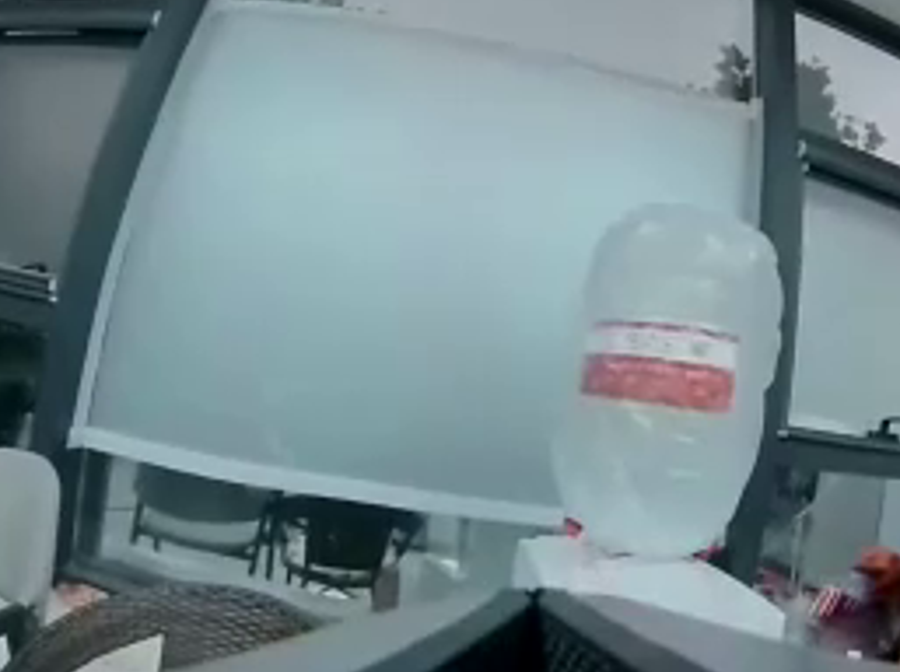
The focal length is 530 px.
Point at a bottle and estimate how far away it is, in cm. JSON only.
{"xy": [656, 446], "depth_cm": 60.1}
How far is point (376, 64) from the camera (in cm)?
127.1
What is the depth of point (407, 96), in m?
1.27
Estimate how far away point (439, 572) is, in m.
1.18
